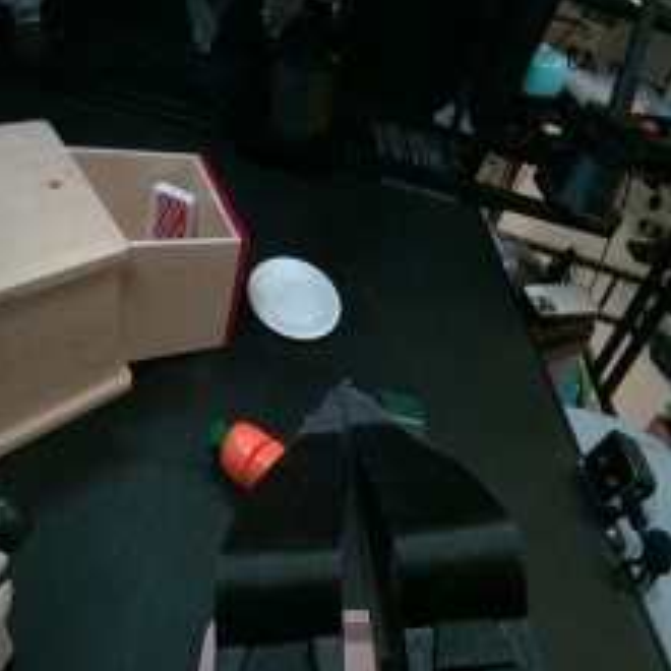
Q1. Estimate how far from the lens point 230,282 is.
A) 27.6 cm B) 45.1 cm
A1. B) 45.1 cm

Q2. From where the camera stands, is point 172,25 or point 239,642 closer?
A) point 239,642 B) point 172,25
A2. A) point 239,642

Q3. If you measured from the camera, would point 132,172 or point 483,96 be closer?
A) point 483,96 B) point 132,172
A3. B) point 132,172

